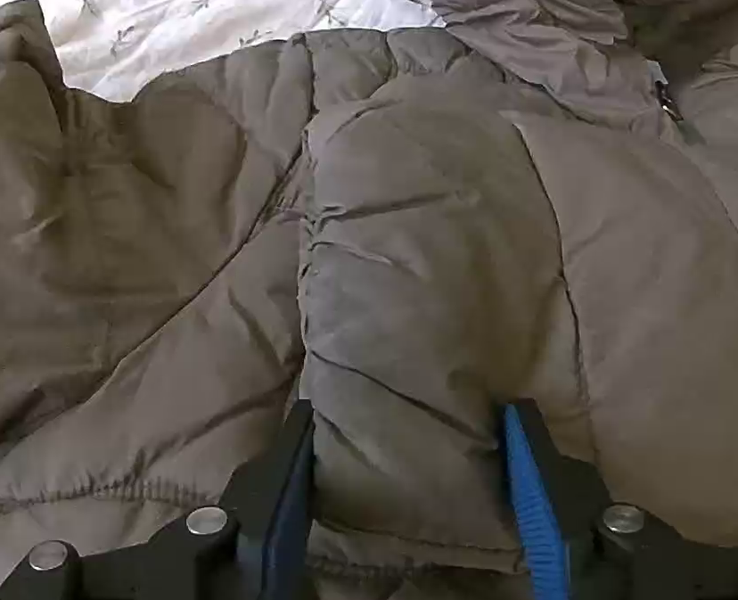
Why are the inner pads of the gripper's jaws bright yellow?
The inner pads of the gripper's jaws are blue, not yellow.
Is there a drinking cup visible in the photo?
No, there is no drinking cup visible in the photo.
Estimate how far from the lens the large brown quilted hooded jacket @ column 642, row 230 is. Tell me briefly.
Roughly 13.9 cm from the viewpoint.
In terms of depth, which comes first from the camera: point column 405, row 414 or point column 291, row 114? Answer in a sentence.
Point column 405, row 414 is in front.
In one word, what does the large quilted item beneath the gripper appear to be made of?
Fabric
